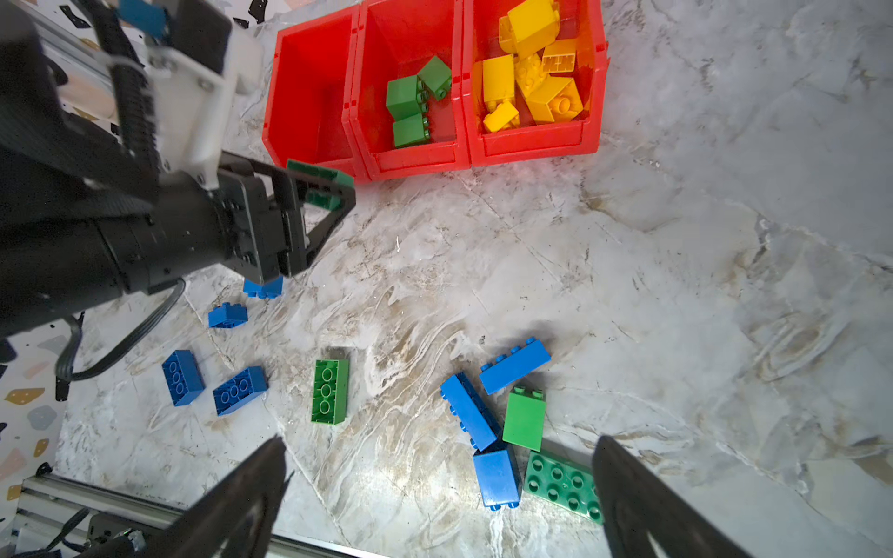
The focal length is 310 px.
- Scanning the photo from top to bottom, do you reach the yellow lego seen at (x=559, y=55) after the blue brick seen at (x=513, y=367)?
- No.
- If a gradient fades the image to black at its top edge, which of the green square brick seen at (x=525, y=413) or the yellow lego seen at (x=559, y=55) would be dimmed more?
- The yellow lego.
